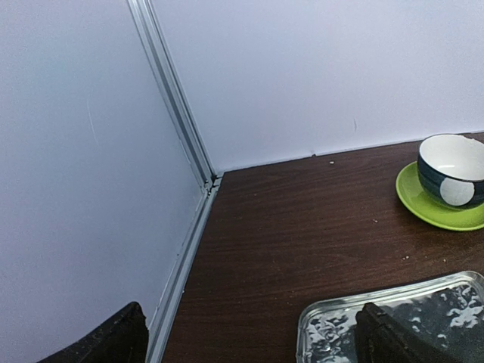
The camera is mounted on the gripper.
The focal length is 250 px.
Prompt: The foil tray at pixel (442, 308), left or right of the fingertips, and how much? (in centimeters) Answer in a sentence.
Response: Measured sideways from the fingers, the position of the foil tray at pixel (442, 308) is 17.4 cm to the right.

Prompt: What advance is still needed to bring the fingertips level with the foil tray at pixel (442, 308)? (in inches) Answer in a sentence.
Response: Depth-wise, along the approach, the foil tray at pixel (442, 308) lies in front of the fingers by 1.8 in.

